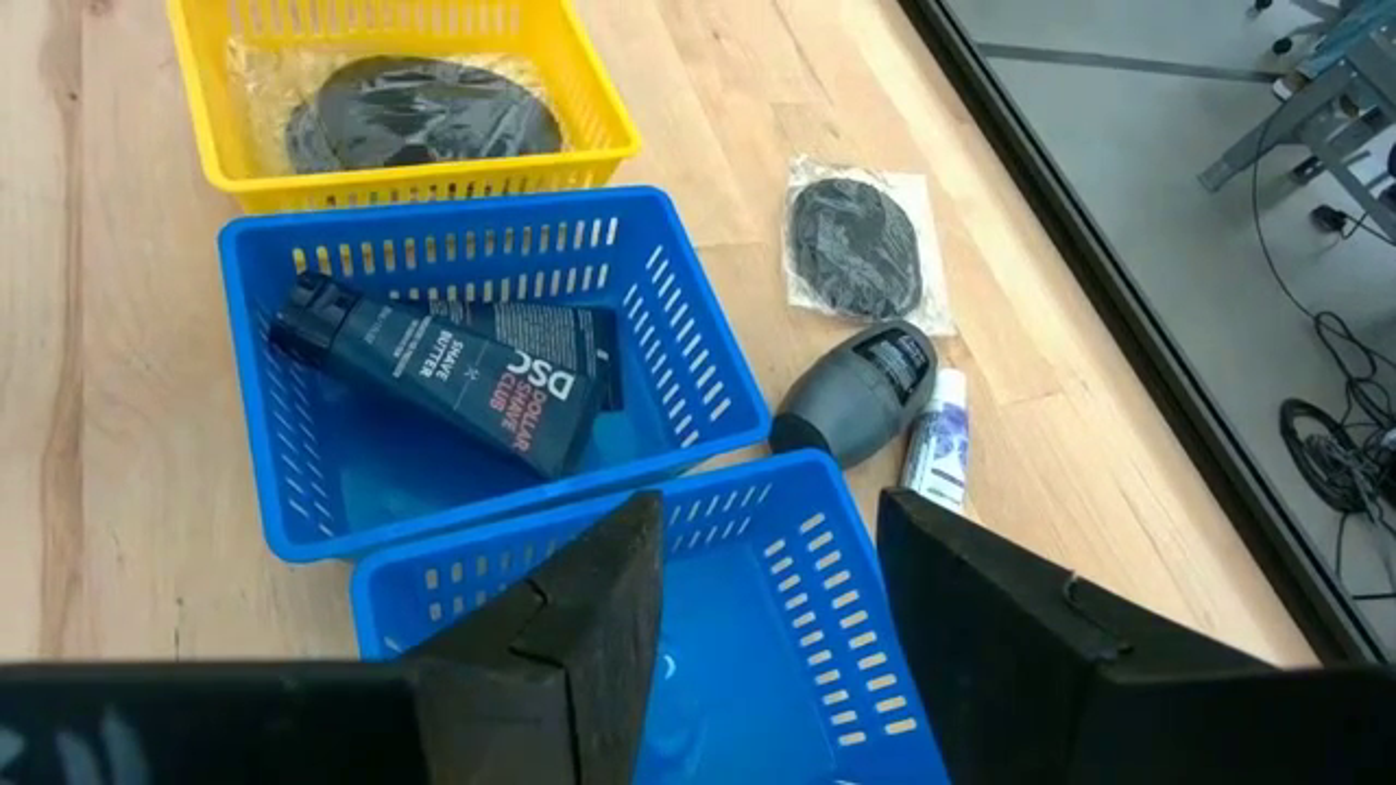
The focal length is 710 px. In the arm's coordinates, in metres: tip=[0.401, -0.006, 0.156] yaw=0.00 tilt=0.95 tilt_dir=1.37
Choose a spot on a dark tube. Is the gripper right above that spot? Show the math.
Dark tube: pixel (437, 358)
Where the gripper would land: (607, 694)
Offset right in the image ≈ -0.070 m
Offset up in the image ≈ 0.087 m
Image right, in the arm's axes = (cos(yaw), sin(yaw)) = (cos(0.00), sin(0.00)) = (1.000, 0.000)
Image up, in the arm's axes = (-sin(yaw), cos(yaw)) = (0.000, 1.000)
Move = offset right × image right + offset up × image up = -0.070 × (1.000, 0.000) + 0.087 × (0.000, 1.000) = (-0.070, 0.087) m
Goal = tip + move = (0.401, -0.006) + (-0.070, 0.087) = (0.331, 0.081) m
Distance to move = √((-0.070)² + 0.087²) = 0.112 m
Lined up (within 0.02 m)? 0.112 ≥ 0.02, so no
